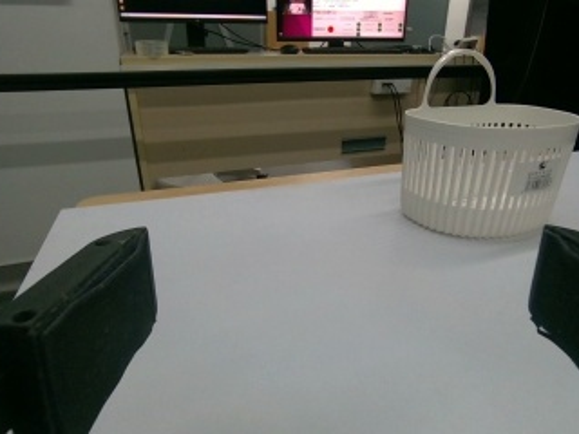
> Where in the image do you see the basket, and how far from the camera (in m)?
(487, 167), 0.32 m
> Guess how far the point at (272, 308) is from the lens. I need it in m.
around 0.26 m
> The point at (208, 42): less than 1.2 m from camera? Yes or no?
no
